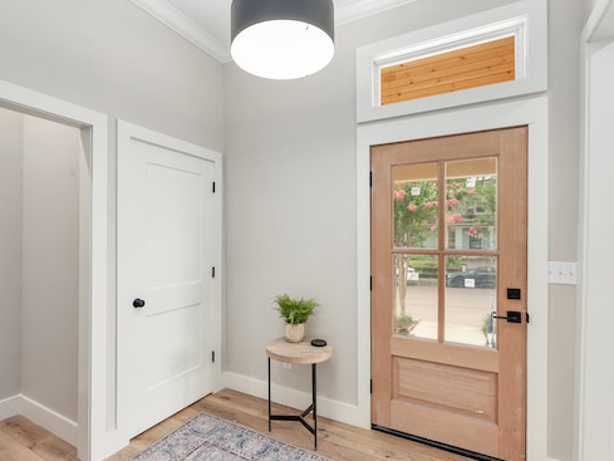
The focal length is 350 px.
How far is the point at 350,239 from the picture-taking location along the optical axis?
2.58 meters

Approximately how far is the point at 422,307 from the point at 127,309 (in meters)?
1.96

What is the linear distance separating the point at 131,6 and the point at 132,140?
2.91 ft

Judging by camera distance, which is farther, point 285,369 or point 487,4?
point 285,369

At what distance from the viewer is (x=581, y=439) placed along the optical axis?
1.88 metres

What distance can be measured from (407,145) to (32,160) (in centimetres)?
277

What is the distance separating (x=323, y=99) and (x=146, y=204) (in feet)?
4.96

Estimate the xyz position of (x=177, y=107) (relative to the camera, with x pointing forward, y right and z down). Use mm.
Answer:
(2681, -1005, -945)

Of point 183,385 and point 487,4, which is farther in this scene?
point 183,385

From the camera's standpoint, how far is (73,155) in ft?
7.34

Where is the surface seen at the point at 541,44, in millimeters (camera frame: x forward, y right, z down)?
(2080, 1301, -1033)

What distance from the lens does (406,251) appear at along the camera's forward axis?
241 centimetres

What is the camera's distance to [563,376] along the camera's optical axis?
2.02 m

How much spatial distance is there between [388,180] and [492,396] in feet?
4.90

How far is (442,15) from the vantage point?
2.34 metres

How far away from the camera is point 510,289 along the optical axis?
7.00ft

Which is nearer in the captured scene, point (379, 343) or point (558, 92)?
point (558, 92)

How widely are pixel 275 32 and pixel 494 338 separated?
6.81ft

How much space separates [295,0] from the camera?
134cm

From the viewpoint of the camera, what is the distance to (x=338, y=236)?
8.61 ft

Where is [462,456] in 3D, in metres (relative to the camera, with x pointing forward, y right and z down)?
(2.20, 0.96, 1.41)
